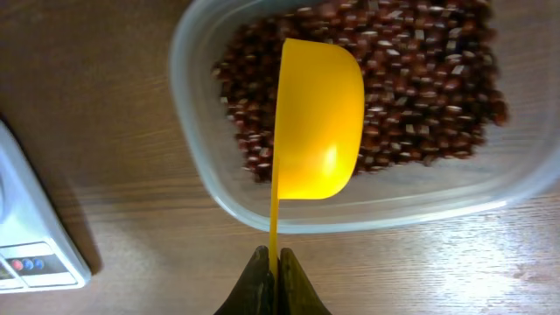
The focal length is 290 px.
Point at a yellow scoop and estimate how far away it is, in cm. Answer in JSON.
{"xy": [319, 105], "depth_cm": 10.2}
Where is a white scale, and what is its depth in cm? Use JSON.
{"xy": [44, 266], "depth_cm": 27.3}
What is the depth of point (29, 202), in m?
0.243
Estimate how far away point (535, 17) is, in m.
0.155
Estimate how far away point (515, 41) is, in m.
0.160
